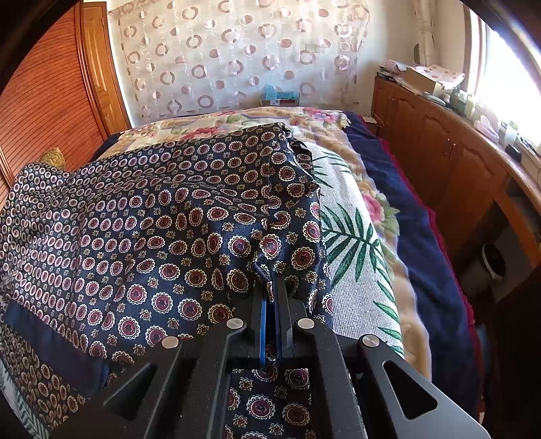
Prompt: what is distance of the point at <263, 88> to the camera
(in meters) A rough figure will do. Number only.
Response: 1.57

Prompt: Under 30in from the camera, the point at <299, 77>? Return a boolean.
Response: false

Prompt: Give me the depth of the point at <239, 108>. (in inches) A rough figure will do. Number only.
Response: 68

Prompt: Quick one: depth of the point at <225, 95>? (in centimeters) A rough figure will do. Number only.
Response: 162

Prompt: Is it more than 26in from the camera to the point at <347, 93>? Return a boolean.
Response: true

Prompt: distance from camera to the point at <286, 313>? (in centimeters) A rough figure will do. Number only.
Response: 9

